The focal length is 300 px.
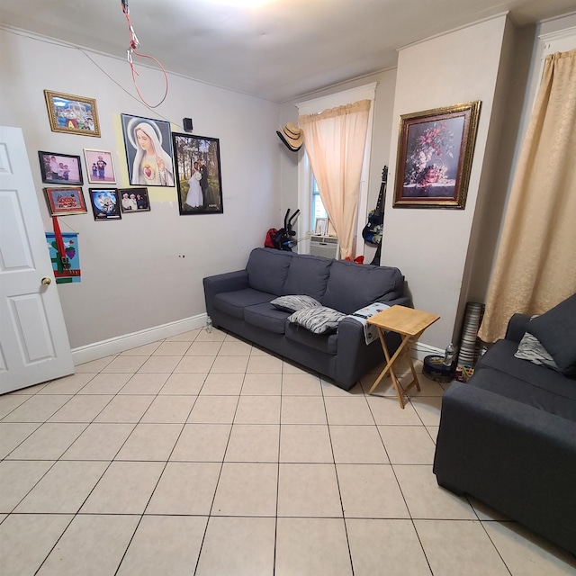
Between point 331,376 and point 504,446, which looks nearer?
point 504,446

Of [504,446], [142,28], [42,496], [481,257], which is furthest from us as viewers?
[481,257]

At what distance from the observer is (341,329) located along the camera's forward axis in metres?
2.23

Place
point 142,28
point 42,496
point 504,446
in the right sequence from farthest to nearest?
point 142,28 → point 42,496 → point 504,446

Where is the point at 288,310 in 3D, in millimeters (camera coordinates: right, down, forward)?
(4, 213, 2744)

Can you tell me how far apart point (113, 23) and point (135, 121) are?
756 millimetres

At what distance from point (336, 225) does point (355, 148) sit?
824 mm

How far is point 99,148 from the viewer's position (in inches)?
102

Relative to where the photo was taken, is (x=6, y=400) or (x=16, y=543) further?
(x=6, y=400)

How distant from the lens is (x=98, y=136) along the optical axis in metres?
2.56

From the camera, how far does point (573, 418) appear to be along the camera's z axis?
1.36 m

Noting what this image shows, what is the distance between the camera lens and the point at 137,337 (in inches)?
122

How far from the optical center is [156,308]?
3.21 metres

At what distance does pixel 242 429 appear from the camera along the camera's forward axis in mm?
1970

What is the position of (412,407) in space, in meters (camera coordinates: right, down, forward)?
(0.92, 0.88, 2.19)

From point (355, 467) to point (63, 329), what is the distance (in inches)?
99.3

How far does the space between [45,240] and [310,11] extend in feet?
8.25

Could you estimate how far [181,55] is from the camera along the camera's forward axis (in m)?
2.51

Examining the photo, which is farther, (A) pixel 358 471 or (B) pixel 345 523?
(A) pixel 358 471

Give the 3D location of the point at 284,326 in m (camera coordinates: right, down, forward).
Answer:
(-0.03, 0.34, 2.63)

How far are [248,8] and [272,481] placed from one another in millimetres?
2822

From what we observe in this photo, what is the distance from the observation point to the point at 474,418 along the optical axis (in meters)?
1.35

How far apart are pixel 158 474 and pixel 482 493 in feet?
5.44
